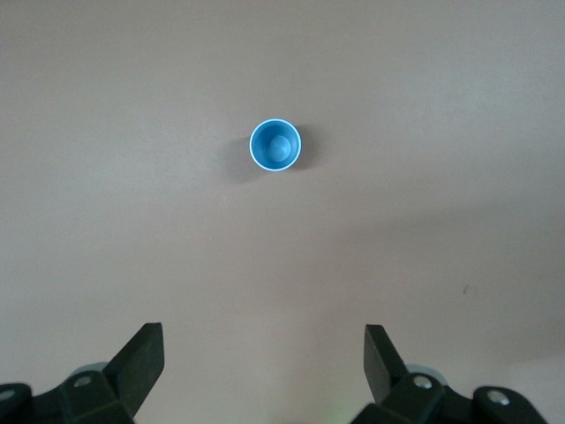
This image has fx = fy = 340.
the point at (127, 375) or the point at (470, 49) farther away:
point at (470, 49)
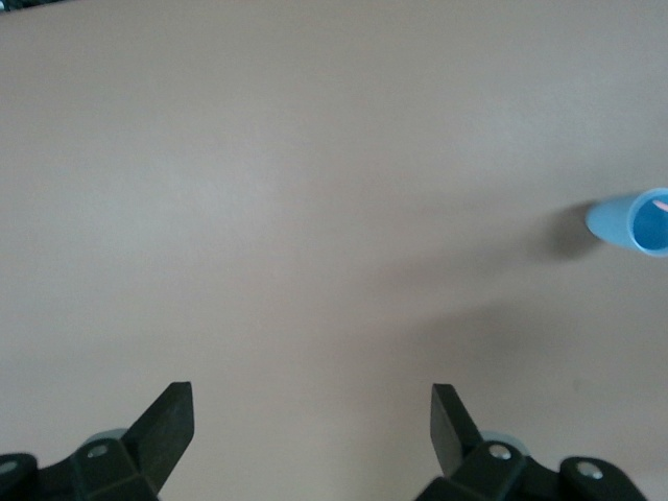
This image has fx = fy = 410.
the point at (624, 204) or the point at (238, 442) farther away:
point at (238, 442)
